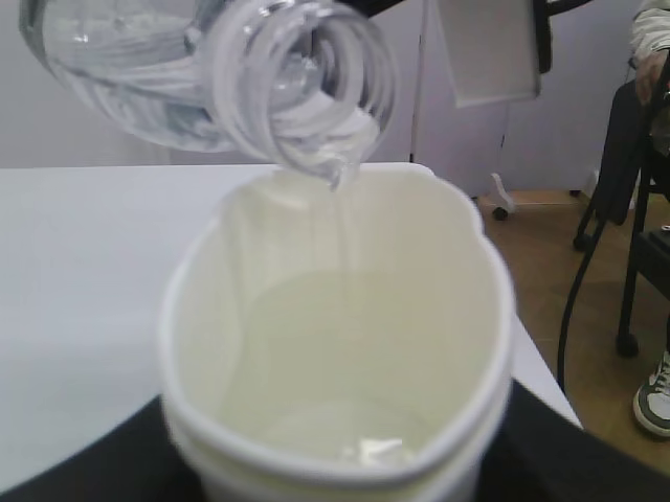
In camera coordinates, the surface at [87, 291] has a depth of 34.1 centimeters.
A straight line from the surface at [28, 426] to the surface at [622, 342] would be 143.1 centimeters long.
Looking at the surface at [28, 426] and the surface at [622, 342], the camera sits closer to the surface at [28, 426].
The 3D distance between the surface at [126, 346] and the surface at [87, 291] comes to 6.8 centimeters.
